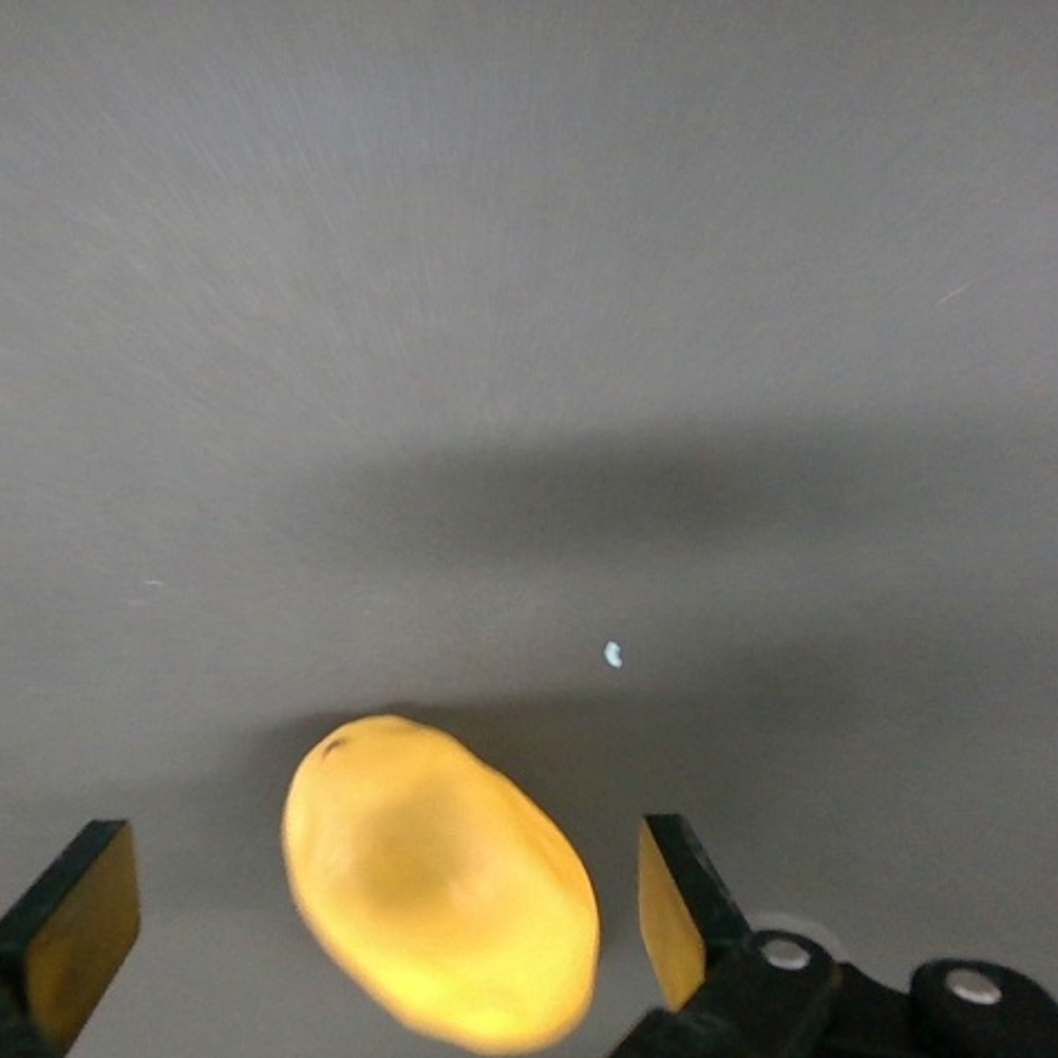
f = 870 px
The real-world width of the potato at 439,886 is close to 6.0 cm.
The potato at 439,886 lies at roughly 19.5 cm from the camera.
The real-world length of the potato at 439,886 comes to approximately 9.1 cm.
